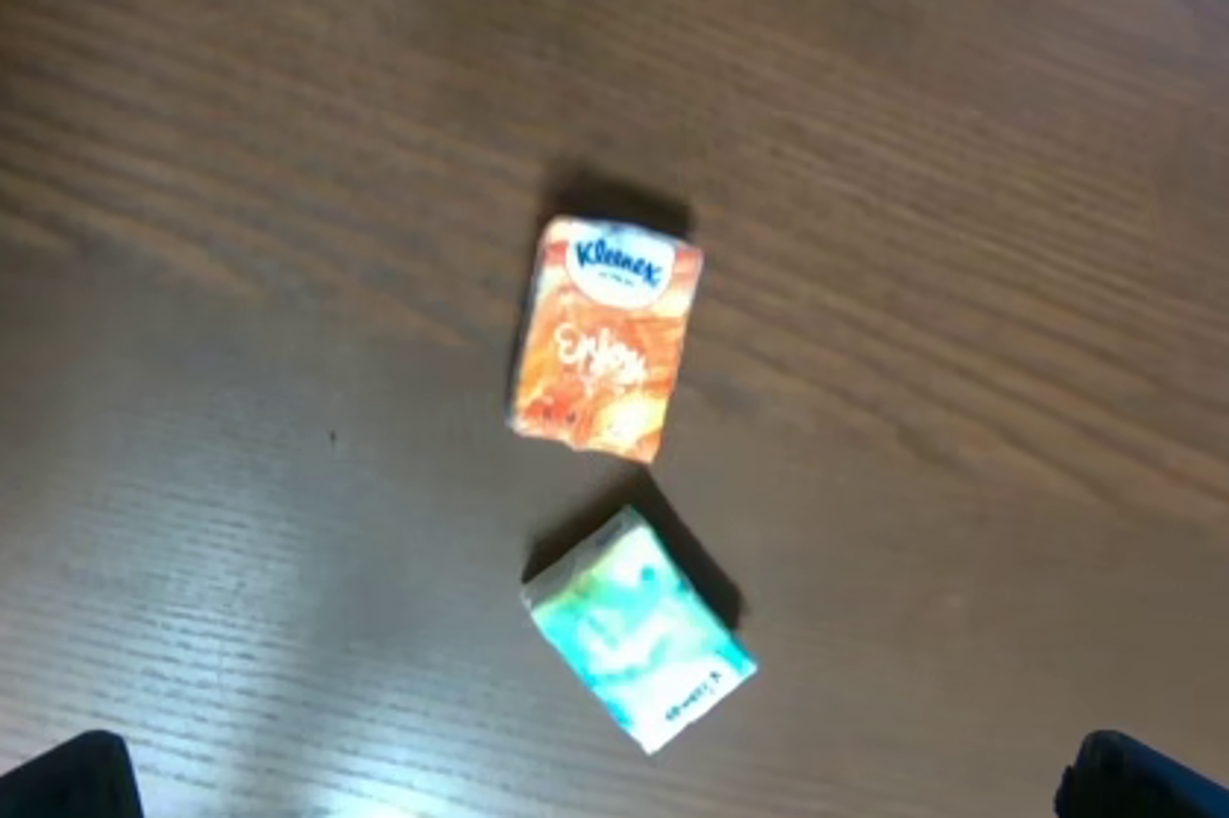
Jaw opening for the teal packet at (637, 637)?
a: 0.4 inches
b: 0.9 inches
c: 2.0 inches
c
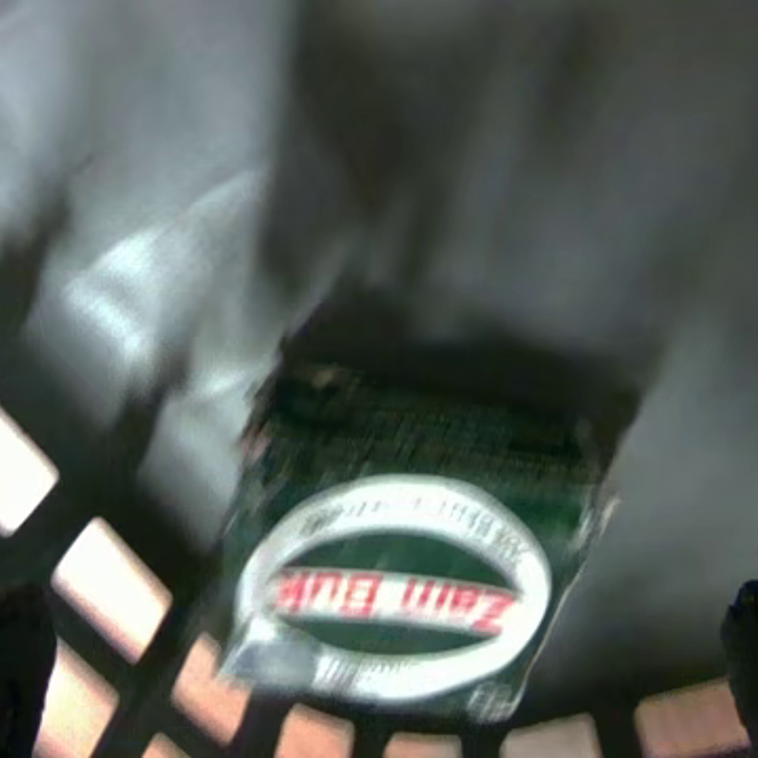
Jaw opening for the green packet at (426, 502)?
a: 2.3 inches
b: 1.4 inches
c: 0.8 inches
a
